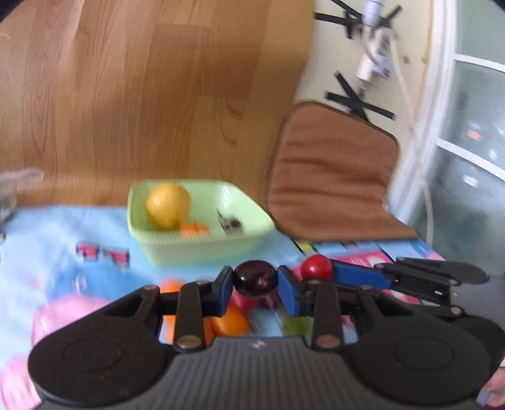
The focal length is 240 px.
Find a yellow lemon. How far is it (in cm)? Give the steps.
Pixel: (169, 202)
Opposite edges: (158, 228), (176, 184)
Apparent span = √((176 − 158)² + (228 − 184)²) = 48 px
Real span ≈ 6.2 cm
Distance from the camera = focal length × real span / apparent span = 240 × 6.2 / 48 = 31.0 cm
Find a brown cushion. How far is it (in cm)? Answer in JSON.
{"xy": [332, 162], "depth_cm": 47.9}
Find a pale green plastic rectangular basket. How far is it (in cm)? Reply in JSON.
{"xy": [163, 248], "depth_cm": 22.3}
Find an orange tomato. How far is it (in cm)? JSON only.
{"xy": [234, 323], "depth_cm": 18.1}
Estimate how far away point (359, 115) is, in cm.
45.9
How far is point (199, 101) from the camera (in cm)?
34.6
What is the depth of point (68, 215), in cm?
28.4
